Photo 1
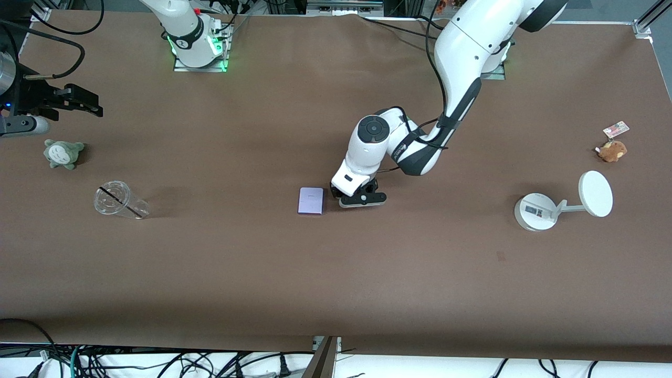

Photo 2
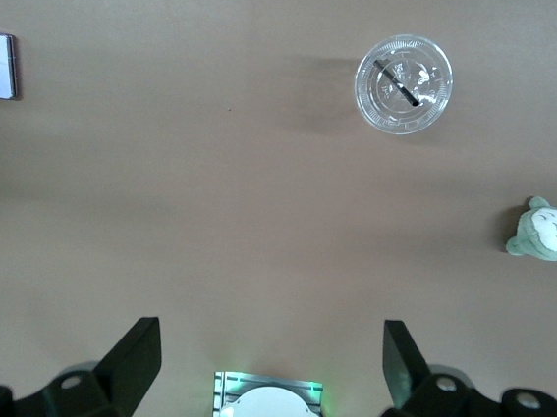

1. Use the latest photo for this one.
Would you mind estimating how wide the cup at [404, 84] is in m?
About 0.099 m.
